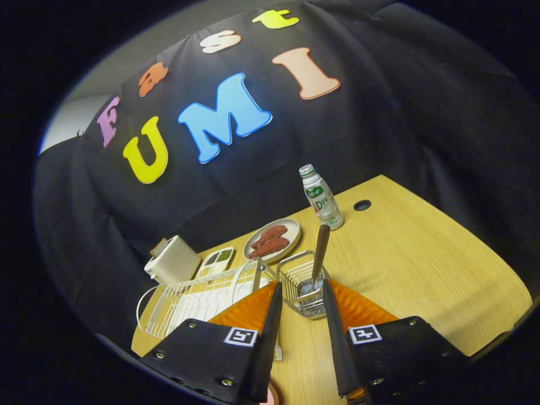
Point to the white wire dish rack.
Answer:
(191,301)

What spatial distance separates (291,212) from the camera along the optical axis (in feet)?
2.321

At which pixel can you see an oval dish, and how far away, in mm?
(291, 247), 459 mm

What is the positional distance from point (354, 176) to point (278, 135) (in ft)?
1.077

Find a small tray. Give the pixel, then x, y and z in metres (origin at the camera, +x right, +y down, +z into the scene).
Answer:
[215,261], at (-0.200, 0.236, 0.607)

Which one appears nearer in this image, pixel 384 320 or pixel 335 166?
pixel 384 320

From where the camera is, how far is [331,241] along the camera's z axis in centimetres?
41.0

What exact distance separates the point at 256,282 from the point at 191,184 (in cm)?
58.2

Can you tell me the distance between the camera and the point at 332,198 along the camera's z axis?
1.387ft

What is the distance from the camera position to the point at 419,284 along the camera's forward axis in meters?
0.174

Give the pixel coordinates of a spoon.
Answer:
[320, 250]

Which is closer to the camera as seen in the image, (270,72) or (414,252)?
(414,252)

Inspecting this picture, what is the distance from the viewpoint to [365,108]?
527 millimetres

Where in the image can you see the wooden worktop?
[416, 270]

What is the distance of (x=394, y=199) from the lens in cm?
41.7

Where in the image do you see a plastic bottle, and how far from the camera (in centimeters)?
(321, 198), 41.2 centimeters

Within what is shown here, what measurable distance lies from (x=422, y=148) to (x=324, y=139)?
423 millimetres

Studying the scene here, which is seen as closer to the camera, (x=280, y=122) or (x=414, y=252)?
(x=414, y=252)

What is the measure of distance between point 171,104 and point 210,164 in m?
0.389

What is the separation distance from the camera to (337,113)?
553mm

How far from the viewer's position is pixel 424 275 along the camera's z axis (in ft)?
0.595

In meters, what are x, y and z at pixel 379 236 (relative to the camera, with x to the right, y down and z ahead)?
(0.226, 0.081, 0.329)

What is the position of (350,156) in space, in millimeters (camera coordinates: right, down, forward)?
(284, -195, 602)
